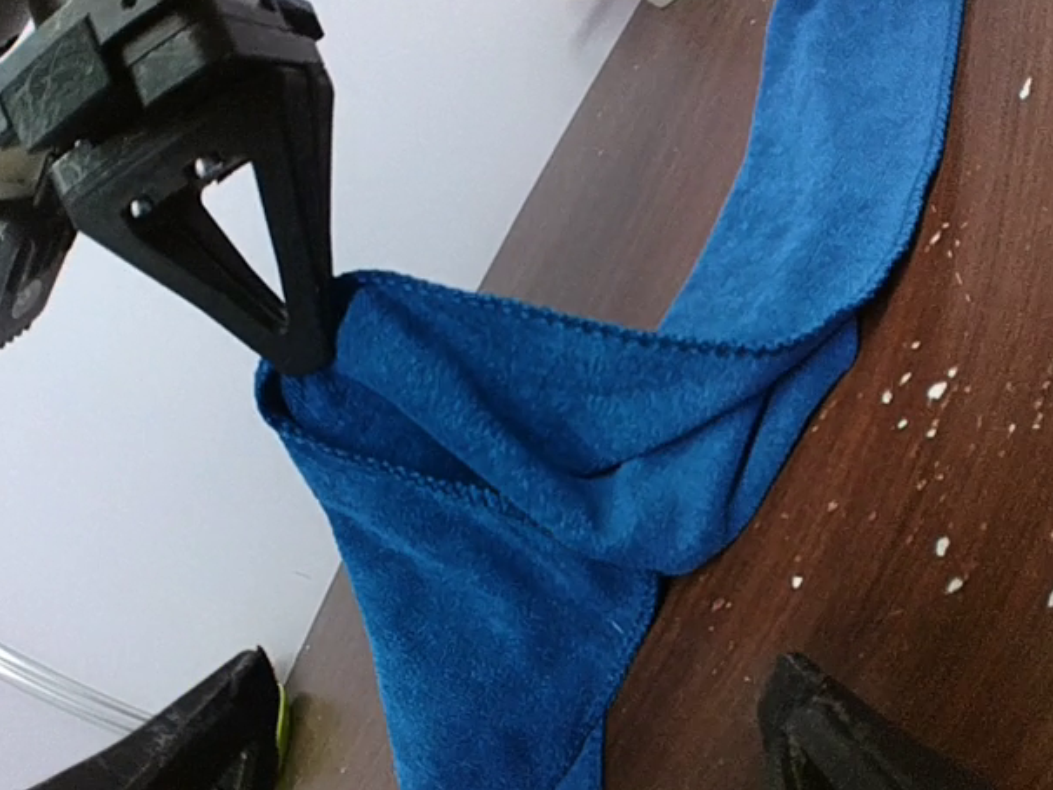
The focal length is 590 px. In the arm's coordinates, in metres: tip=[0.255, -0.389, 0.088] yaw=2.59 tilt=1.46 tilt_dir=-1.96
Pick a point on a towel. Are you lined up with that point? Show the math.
Towel: at (516, 465)
Spot straight below the gripper: (766, 747)
Offset right in the image ≈ -0.009 m
Offset up in the image ≈ 0.071 m
Image right, in the arm's axes = (cos(yaw), sin(yaw)) = (cos(2.59), sin(2.59)) = (-0.852, 0.524)
Image up, in the arm's axes = (-sin(yaw), cos(yaw)) = (-0.524, -0.852)
Move = offset right * image right + offset up * image up = -0.009 * (-0.852, 0.524) + 0.071 * (-0.524, -0.852) = (-0.030, -0.065) m
Goal = tip + move = (0.255, -0.389) + (-0.030, -0.065) = (0.225, -0.454) m
Length of the move = sqrt((-0.030)^2 + (-0.065)^2) = 0.072 m
Lined up (within 0.02 m)? 0.072 >= 0.02, so no
